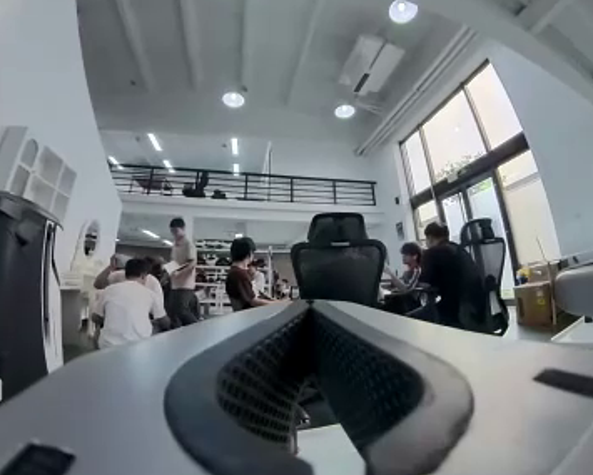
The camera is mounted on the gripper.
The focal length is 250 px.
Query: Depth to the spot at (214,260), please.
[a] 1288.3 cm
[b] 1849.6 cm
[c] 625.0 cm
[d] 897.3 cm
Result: [c] 625.0 cm
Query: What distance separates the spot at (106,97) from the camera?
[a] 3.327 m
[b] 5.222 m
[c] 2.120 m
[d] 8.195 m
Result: [b] 5.222 m
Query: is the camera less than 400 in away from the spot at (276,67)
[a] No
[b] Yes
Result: [b] Yes
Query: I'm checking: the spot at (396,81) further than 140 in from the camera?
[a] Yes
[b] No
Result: [a] Yes
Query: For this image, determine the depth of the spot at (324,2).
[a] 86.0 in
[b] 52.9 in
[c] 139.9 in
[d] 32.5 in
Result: [c] 139.9 in
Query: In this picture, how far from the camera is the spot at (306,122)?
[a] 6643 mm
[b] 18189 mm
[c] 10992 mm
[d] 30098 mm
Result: [a] 6643 mm
